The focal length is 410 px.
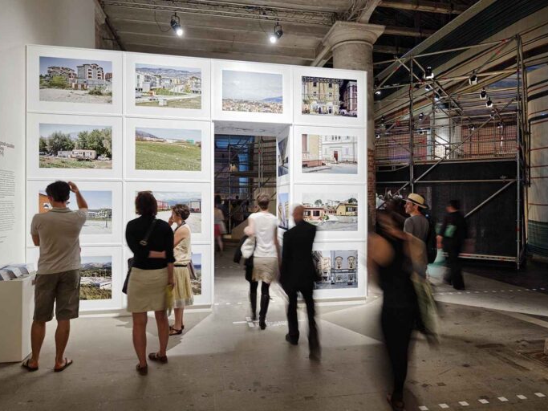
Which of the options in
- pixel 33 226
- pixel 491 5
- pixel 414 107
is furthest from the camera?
pixel 414 107

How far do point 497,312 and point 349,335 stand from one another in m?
2.38

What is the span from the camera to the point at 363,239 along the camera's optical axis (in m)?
6.18

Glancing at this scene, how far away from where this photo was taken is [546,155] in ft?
31.5

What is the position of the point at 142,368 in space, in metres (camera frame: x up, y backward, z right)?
(-1.43, -3.62, -1.16)

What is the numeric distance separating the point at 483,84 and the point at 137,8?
10017mm

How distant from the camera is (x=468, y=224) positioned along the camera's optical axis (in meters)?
9.30

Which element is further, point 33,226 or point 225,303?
point 225,303

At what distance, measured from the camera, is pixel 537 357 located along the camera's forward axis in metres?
3.91

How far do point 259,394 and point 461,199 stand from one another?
7.84 meters

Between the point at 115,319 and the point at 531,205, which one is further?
the point at 531,205

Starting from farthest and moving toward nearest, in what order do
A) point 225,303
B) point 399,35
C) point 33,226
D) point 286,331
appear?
point 399,35
point 225,303
point 286,331
point 33,226

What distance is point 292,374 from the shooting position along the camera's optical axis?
3.56 meters

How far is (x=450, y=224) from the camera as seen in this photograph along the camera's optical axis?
682 centimetres

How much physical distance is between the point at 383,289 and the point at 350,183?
11.2 ft

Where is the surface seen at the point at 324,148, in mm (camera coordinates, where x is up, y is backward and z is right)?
(858, -6077, 758)

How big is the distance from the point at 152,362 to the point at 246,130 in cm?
365

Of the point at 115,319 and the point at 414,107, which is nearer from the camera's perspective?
the point at 115,319

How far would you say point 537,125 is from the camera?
32.9ft

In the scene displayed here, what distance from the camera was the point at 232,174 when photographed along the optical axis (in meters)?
16.2

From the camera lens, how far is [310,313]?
4027 millimetres

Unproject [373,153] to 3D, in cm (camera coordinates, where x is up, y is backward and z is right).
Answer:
(113, -887, 218)

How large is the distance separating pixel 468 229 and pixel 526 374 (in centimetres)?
630
